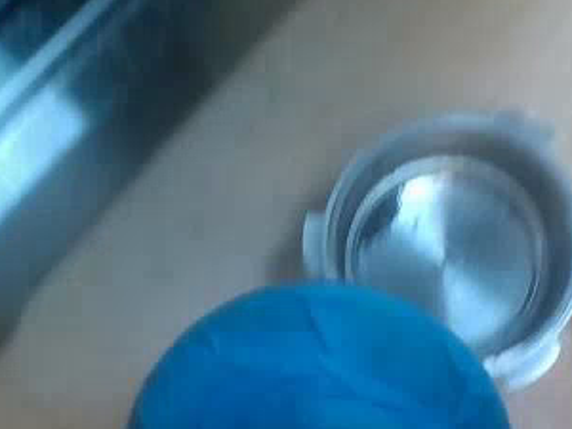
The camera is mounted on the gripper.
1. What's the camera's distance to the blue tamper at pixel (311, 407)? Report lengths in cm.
11.7cm.
